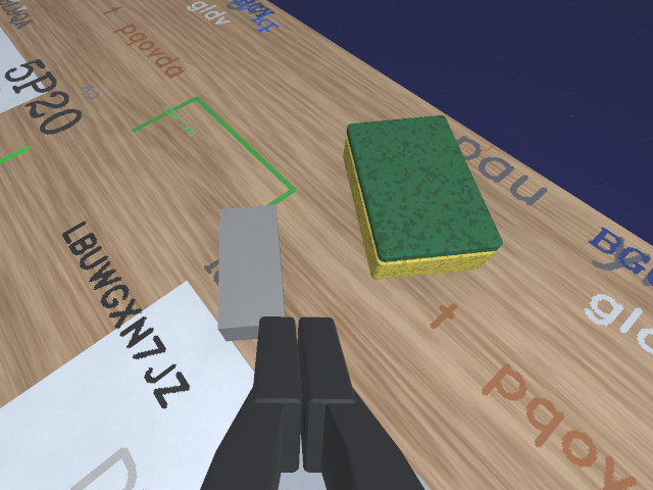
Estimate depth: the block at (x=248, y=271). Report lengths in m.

Somewhere near 0.161 m.

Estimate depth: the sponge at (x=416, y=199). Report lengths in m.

Somewhere near 0.178 m.

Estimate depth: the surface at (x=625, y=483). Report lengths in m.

Somewhere near 0.150 m.

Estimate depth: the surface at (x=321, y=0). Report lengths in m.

Somewhere near 1.657 m.

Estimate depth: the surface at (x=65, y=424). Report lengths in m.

Somewhere near 0.141 m.

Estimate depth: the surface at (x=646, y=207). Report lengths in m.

Somewhere near 1.146 m.

